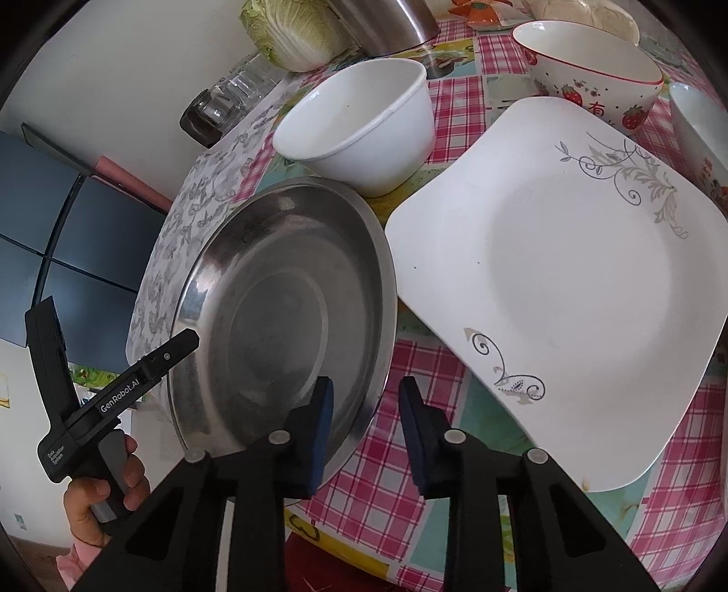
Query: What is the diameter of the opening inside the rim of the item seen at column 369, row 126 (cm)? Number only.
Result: 10.9
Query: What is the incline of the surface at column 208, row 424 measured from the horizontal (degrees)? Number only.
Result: 35
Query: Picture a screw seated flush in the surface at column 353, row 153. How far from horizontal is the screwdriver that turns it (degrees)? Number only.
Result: 12
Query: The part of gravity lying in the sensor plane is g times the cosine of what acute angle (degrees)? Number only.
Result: 55
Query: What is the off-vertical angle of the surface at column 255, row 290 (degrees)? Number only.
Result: 86
